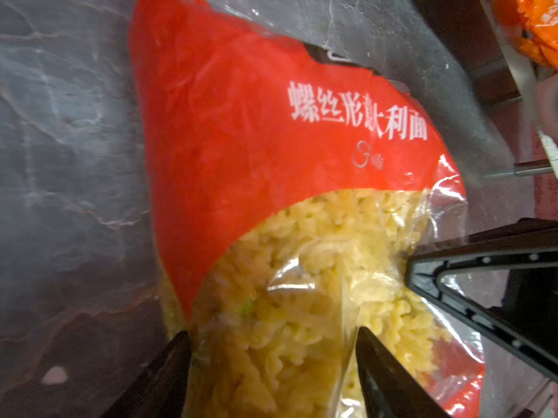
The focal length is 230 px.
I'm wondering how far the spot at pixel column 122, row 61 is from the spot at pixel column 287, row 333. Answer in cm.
The segment joining the spot at pixel column 287, row 333 and the spot at pixel column 122, row 61 has a length of 12.1 centimetres.
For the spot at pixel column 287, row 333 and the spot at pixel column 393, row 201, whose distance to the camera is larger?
Comparing how far the spot at pixel column 287, row 333 and the spot at pixel column 393, row 201 are from the camera, the farther is the spot at pixel column 393, row 201.
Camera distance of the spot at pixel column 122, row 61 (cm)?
Seen from the camera, the spot at pixel column 122, row 61 lies at a depth of 9.7 centimetres.
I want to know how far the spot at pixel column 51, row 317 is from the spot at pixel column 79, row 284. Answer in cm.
The spot at pixel column 51, row 317 and the spot at pixel column 79, row 284 are 1.2 centimetres apart.
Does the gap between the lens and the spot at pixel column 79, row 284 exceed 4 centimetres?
yes
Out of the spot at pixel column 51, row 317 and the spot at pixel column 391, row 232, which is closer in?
Comparing how far the spot at pixel column 51, row 317 and the spot at pixel column 391, row 232 are from the camera, the nearer is the spot at pixel column 51, row 317.
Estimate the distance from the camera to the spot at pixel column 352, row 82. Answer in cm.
The camera sees the spot at pixel column 352, row 82 at a depth of 9.9 centimetres.
